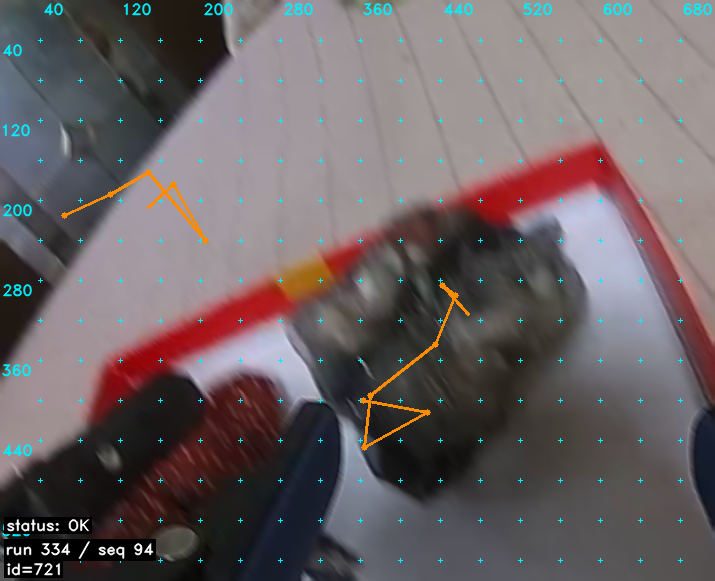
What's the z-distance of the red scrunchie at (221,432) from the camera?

roughly 9.5 inches

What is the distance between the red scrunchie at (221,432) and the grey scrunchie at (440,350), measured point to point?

roughly 4.1 inches

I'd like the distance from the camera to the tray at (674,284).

roughly 7.2 inches

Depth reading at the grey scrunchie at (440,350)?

roughly 7.1 inches

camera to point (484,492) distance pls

roughly 7.7 inches

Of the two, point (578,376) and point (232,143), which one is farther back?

point (232,143)

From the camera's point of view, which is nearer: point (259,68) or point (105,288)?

point (105,288)

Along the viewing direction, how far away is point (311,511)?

roughly 4.1 inches

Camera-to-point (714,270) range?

roughly 8.0 inches

